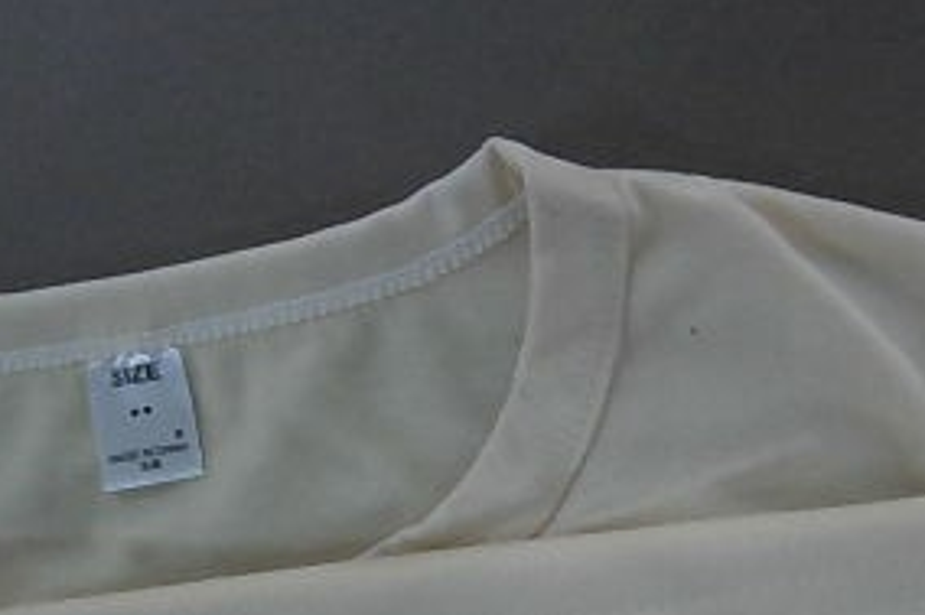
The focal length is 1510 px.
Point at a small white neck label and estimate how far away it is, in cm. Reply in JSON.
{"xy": [144, 431], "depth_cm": 30.1}
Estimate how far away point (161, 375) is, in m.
0.30
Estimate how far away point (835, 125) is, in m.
0.28
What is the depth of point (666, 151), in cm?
28.8
